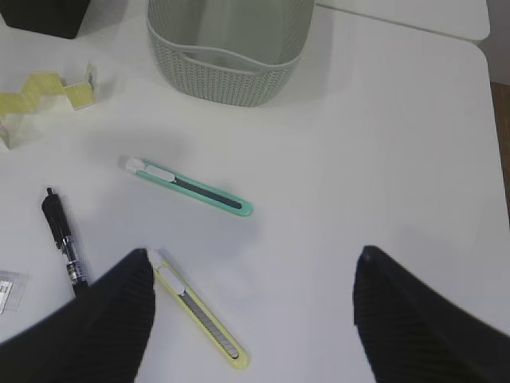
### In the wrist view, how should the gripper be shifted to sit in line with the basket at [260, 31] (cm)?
1.8 cm to the right and 3.5 cm up to line up with the basket.

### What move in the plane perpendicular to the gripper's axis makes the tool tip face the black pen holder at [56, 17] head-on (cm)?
The move is 19.7 cm to the left and 5.3 cm up.

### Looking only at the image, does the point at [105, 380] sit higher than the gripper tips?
No.

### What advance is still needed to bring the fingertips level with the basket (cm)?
About 41.8 cm, forward only.

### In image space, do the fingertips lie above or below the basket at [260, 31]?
The fingertips appear below the basket at [260, 31] in the image.

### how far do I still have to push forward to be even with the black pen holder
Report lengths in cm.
Approximately 34.5 cm.

